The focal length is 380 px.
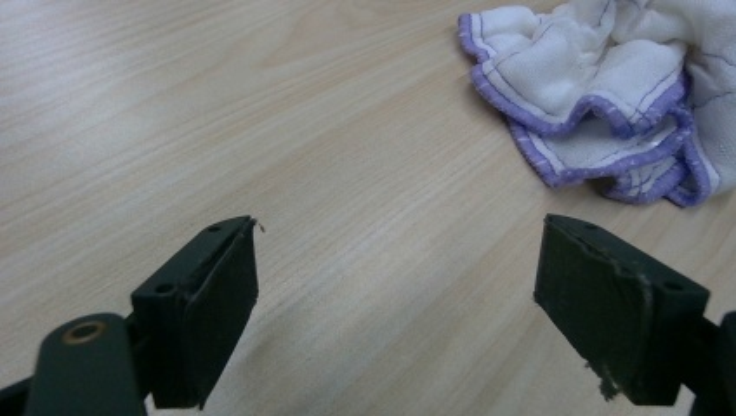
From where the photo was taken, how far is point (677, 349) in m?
0.060

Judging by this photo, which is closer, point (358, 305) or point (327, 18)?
point (358, 305)

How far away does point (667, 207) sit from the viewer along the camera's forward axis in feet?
0.474

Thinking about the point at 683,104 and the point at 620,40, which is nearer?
the point at 683,104

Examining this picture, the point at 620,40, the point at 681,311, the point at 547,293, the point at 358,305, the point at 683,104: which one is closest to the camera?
the point at 681,311

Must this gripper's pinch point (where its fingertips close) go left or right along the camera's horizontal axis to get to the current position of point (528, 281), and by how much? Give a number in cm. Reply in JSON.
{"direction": "right", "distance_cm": 4.4}

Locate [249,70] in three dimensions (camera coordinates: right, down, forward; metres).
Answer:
(-0.053, -0.062, 0.167)

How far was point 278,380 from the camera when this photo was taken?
0.106 m

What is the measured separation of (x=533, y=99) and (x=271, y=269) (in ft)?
0.434

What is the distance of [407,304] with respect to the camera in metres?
0.119

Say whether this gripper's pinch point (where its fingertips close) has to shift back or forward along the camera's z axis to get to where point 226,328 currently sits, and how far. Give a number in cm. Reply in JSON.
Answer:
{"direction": "back", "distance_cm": 3.6}

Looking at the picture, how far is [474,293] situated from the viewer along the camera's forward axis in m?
0.122

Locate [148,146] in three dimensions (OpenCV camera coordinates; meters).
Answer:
(-0.084, -0.024, 0.144)

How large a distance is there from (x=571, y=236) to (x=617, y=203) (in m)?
0.083

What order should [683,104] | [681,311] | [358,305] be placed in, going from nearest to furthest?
[681,311] → [358,305] → [683,104]

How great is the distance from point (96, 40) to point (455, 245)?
0.183 m

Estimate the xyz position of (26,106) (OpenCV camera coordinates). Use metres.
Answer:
(-0.136, -0.041, 0.149)

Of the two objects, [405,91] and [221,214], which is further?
[405,91]

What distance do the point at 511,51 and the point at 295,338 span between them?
0.160 m

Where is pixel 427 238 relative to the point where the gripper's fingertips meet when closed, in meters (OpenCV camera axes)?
(0.011, 0.003, 0.018)

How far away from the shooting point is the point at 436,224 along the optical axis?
134 mm

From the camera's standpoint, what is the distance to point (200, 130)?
0.149 meters

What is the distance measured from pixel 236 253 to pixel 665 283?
7.9cm

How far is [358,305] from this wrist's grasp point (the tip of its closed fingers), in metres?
0.027

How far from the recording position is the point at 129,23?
17.8 cm

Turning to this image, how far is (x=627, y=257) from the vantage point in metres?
0.069

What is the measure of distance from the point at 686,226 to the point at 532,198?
5.9 cm
